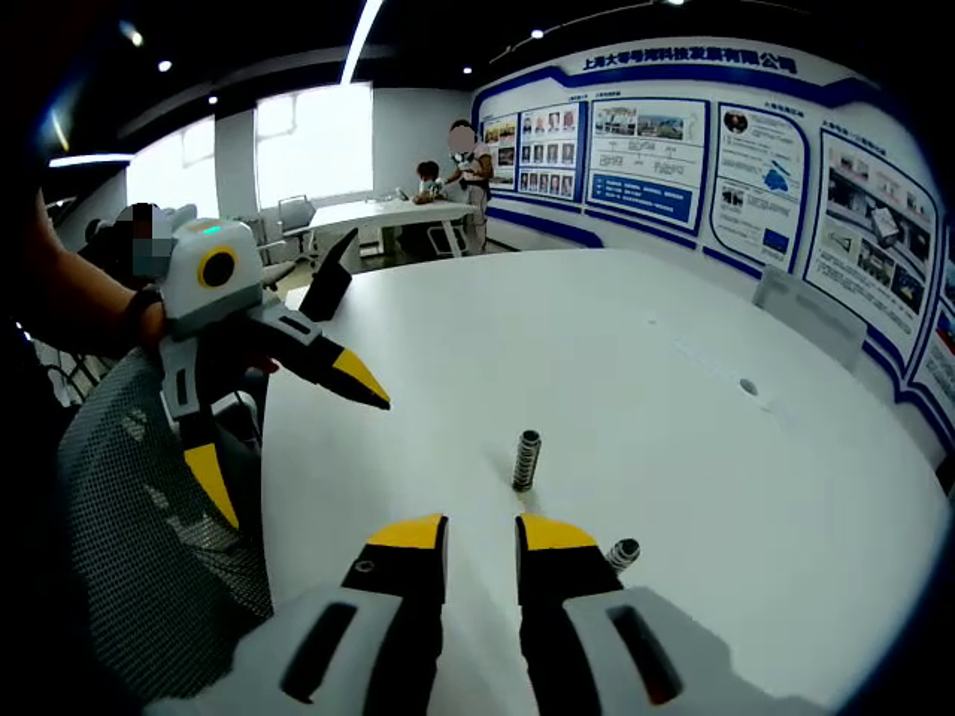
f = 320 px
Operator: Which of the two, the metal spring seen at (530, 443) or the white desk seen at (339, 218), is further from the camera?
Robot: white desk
